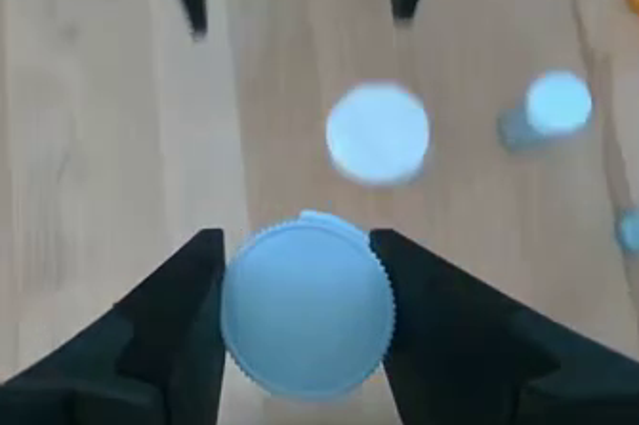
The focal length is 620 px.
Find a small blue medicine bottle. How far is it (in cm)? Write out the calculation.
Location: (309, 303)
Endpoints: (266, 228), (347, 392)
Size in pixels = √((347 - 266)² + (392 - 228)²) = 183 px
True size ≈ 2.7 cm
Distance from the camera = focal length · true size / size in pixels = 620 · 2.7 / 183 = 9.1 cm
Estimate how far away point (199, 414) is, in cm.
7.9
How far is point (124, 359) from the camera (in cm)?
6.3
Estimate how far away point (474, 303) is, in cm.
7.5
